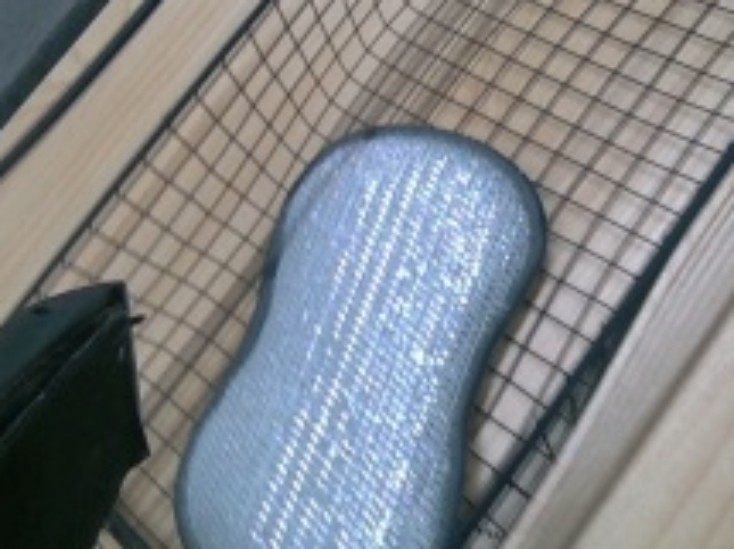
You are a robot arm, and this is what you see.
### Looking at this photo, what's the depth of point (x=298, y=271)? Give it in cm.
~26.4 centimeters

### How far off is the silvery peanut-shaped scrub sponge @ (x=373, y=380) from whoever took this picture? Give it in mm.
~243 millimeters

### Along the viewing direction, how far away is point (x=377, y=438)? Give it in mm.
~237 millimeters

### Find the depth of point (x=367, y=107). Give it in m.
~0.312 meters

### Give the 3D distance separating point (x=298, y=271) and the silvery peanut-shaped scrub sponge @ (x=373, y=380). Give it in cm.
~4.9 centimeters

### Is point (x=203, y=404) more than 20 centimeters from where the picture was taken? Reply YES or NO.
YES

